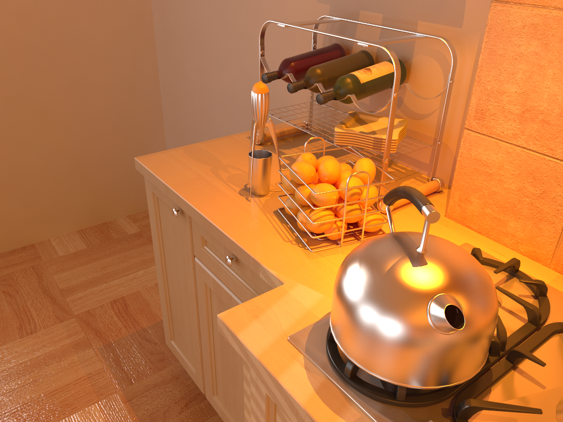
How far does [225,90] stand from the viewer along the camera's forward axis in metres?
2.12

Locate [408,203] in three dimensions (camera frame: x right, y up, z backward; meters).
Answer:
(0.32, 0.02, -1.23)

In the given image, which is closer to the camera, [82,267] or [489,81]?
[489,81]

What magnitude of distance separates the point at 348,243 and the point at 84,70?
1903 millimetres

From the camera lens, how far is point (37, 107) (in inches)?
91.9

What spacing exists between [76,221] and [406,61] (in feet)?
6.77

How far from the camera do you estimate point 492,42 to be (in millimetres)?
955

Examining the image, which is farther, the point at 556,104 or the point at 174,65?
the point at 174,65

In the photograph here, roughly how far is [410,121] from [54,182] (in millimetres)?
1935

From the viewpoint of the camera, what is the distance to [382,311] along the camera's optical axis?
65 centimetres

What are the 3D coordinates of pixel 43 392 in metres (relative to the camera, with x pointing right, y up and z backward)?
(-0.86, -0.66, -1.76)

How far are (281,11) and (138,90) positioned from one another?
1.21 m

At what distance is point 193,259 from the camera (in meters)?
1.35

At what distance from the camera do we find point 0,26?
2.11 metres

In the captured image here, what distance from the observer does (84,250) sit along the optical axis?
255cm

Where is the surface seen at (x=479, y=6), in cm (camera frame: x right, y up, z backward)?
(45, 47, -111)

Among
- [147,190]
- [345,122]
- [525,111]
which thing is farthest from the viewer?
[147,190]

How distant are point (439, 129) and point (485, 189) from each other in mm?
224

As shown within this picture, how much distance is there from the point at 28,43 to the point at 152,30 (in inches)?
23.5

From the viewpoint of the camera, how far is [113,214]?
2.81m

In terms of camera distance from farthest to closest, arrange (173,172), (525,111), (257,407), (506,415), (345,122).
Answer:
(173,172), (345,122), (525,111), (257,407), (506,415)

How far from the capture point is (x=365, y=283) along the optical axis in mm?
675

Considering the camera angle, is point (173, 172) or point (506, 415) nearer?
point (506, 415)
